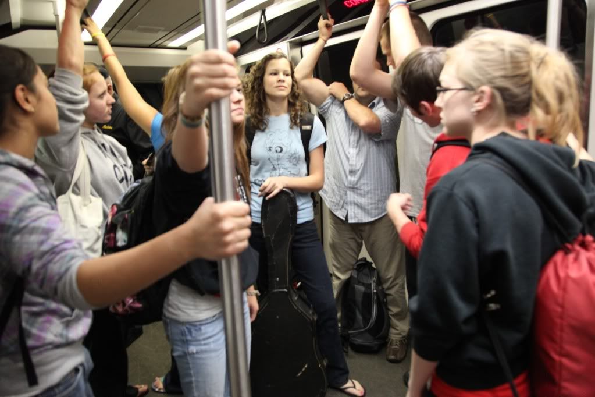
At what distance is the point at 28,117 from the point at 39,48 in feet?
13.0

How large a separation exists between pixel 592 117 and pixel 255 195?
1.73m

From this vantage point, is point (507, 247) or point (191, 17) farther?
point (191, 17)

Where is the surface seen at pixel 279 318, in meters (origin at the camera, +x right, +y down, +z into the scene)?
(-0.09, 0.62, 2.22)

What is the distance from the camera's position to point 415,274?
1824 mm

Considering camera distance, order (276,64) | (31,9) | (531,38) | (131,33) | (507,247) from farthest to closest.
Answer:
1. (131,33)
2. (31,9)
3. (276,64)
4. (531,38)
5. (507,247)

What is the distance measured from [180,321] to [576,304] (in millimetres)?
1035

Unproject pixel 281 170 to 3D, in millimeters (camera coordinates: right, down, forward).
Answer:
(-90, -159, 2477)

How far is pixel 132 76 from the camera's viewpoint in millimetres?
5734

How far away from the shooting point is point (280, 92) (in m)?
2.50

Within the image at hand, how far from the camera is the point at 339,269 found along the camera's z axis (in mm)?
3025

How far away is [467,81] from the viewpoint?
99 cm

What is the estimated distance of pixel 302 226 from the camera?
2443 millimetres

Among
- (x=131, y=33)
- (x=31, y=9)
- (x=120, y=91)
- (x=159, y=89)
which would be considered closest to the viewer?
(x=120, y=91)

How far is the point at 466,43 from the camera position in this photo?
1.04m

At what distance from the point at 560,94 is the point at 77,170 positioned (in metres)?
1.59

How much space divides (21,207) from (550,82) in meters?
1.10

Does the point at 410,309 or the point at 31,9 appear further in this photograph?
the point at 31,9

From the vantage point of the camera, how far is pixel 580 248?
0.89 metres

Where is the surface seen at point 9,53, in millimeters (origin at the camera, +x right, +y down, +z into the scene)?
(-644, -324, 960)

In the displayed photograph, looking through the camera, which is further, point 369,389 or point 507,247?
point 369,389

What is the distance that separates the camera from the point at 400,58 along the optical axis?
1795 millimetres

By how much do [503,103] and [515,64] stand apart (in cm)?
9
